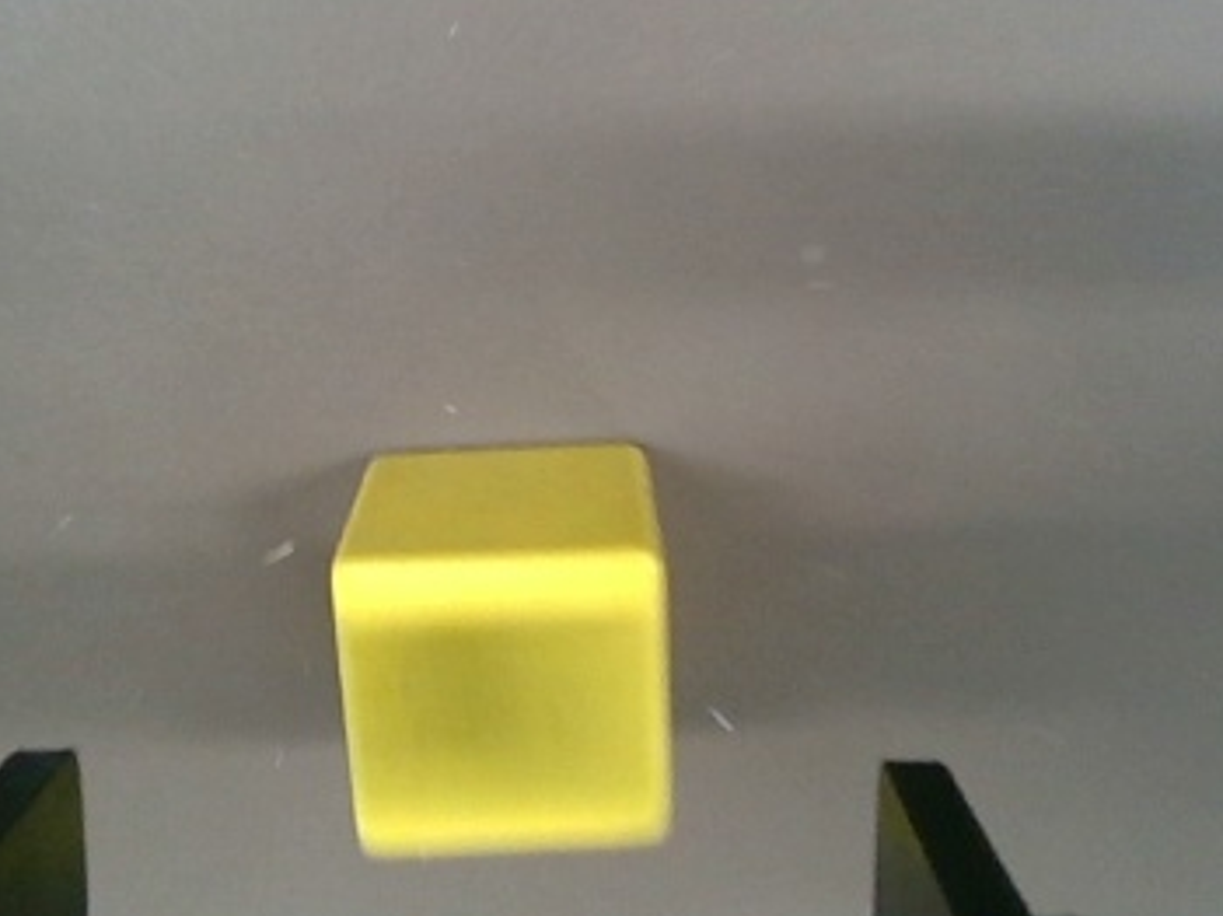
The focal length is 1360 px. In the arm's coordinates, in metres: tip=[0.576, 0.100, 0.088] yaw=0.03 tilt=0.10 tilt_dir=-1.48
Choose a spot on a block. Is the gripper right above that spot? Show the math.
Block: at (497, 575)
Where the gripper would land: (505, 646)
Gap right in the picture ≈ -0.001 m
Gap up in the picture ≈ 0.011 m
Picture right, in the arm's axes = (cos(yaw), sin(yaw)) = (cos(0.03), sin(0.03)) = (1.000, 0.030)
Picture up, in the arm's axes = (-sin(yaw), cos(yaw)) = (-0.030, 1.000)
Move = gap right × picture right + gap up × picture up = -0.001 × (1.000, 0.030) + 0.011 × (-0.030, 1.000) = (-0.001, 0.011) m
Goal = tip + move = (0.576, 0.100) + (-0.001, 0.011) = (0.575, 0.111) m
Length of the move = √((-0.001)² + 0.011²) = 0.011 m
Lined up (within 0.02 m)? 0.011 < 0.02, so yes
